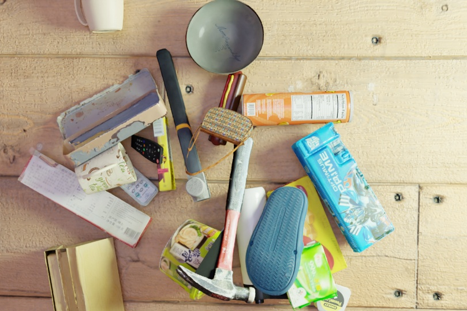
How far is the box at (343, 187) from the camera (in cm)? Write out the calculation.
Edges: (310, 133), (375, 242)
Real size across the view ≈ 24.8 cm
Apparent size = √((375 − 310)² + (242 − 133)²) = 127 px
Focal length ≈ 530 px
Distance = focal length × real size ÷ apparent size = 530 × 24.8 ÷ 127 = 103.5 cm
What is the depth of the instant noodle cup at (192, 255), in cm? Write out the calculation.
Edges: (213, 227), (190, 298)
Real size across the view ≈ 14.4 cm
Apparent size = √((213 − 190)² + (298 − 227)²) = 75 px
Distance = focal length × real size ÷ apparent size = 530 × 14.4 ÷ 75 = 101.8 cm
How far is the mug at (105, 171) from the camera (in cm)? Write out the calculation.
Edges: (80, 185), (130, 159)
Real size across the view ≈ 10.7 cm
Apparent size = √((130 − 80)² + (185 − 159)²) = 56 px
Distance = focal length × real size ÷ apparent size = 530 × 10.7 ÷ 56 = 101.3 cm
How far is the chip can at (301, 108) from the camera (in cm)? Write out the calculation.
Edges: (237, 111), (352, 107)
Real size across the view ≈ 22.5 cm
Apparent size = √((352 − 237)² + (111 − 107)²) = 115 px
Distance = focal length × real size ÷ apparent size = 530 × 22.5 ÷ 115 = 103.7 cm
